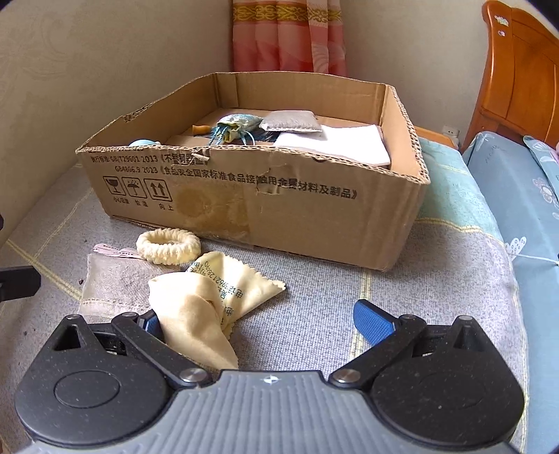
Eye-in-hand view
Give me the depth of the white folded cloth seen at column 335, row 145. Tell me briefly.
Answer:
Close to 0.235 m.
Give me the depth of the yellow cloth seen at column 206, row 304. Tell me briefly.
Answer:
Close to 0.108 m.
Give me the depth of the cardboard box seen at column 266, row 196. Tell me briefly.
Answer:
Close to 0.144 m.
Give me the depth of the pink paper slip seen at column 112, row 250. Tell me briefly.
Answer:
Close to 0.187 m.
Give me the depth of the blue tasselled pouch seen at column 236, row 126. Tell me briefly.
Answer:
Close to 0.239 m.
Give me the depth of point column 324, row 316. Tell me briefly.
Answer:
Close to 0.152 m.
camera to point column 199, row 102 distance pls
Tell me briefly.
Answer:
0.308 m, roughly.
